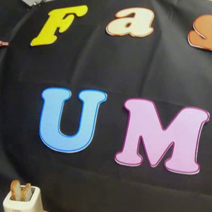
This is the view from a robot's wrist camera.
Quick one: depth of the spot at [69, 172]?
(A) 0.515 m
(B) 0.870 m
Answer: B
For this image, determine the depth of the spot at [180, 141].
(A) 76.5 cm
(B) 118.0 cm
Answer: A
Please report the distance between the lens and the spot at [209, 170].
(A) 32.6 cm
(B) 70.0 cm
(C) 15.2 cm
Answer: B
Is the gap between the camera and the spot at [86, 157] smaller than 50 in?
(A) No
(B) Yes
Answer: B
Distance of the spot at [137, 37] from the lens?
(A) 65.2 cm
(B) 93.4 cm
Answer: B
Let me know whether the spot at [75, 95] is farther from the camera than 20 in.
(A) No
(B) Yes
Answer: B
